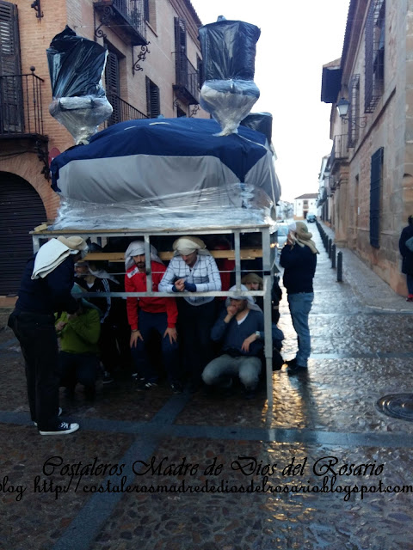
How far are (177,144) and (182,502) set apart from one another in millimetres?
3447

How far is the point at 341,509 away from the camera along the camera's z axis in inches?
120

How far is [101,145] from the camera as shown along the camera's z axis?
529 centimetres

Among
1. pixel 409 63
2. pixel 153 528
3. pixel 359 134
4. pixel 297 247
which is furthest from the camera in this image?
pixel 359 134

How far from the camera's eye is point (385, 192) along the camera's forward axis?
11.9m

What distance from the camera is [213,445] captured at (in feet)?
12.8

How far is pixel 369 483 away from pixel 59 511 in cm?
207

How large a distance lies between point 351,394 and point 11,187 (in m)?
9.70

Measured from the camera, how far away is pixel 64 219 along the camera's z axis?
5285 millimetres

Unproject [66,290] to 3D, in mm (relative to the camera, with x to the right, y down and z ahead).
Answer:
(-1152, 131, 3984)

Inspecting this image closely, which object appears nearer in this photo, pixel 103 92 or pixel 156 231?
pixel 156 231

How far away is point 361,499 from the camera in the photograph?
10.3ft

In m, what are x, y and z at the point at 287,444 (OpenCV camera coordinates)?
(0.65, 1.35, 3.85)

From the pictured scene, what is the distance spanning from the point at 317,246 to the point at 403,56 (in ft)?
58.3

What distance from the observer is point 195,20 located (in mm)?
21625

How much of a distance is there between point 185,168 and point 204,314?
5.09 feet

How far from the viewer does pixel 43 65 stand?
1085 cm

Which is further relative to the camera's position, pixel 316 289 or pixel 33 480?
pixel 316 289

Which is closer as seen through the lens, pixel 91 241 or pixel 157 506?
pixel 157 506

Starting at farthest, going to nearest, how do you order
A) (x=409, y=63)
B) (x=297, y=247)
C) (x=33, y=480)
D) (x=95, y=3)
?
1. (x=95, y=3)
2. (x=409, y=63)
3. (x=297, y=247)
4. (x=33, y=480)

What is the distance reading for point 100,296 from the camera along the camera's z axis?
5.02 meters

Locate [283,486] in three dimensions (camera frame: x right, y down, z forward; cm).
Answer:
(52, 144, 329)

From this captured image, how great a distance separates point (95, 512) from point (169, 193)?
314 centimetres
